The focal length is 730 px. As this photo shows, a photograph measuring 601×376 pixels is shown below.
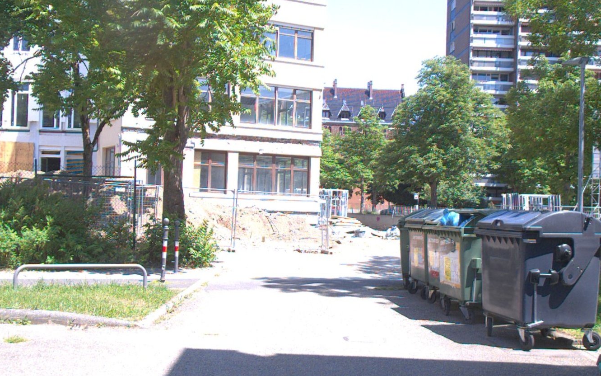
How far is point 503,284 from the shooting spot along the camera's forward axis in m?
8.29

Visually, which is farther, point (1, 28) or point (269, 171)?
point (269, 171)

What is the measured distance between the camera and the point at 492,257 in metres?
8.64

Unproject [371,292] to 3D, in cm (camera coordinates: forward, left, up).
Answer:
(1379, -135, -188)

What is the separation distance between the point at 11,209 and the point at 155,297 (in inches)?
229

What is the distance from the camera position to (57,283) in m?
13.0

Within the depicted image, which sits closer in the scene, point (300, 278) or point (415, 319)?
point (415, 319)

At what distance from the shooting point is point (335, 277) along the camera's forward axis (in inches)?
674

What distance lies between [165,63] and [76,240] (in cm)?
401

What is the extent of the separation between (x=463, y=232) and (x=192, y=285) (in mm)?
5849

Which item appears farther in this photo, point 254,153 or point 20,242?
point 254,153

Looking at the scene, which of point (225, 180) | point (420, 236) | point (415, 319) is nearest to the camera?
point (415, 319)

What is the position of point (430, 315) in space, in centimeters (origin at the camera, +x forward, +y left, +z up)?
(1081, -191, -180)

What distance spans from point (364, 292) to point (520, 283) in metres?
6.11

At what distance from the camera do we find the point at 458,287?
9722mm

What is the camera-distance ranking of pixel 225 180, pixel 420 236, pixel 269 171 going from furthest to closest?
pixel 269 171 > pixel 225 180 > pixel 420 236

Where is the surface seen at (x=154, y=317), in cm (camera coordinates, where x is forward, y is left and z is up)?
(924, 186, -158)

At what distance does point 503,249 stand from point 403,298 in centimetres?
497

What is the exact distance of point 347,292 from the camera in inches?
537

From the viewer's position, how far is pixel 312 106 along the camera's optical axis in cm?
4787

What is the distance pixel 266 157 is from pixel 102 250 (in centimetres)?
3201

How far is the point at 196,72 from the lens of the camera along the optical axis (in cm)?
1421

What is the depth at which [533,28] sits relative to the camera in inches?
679
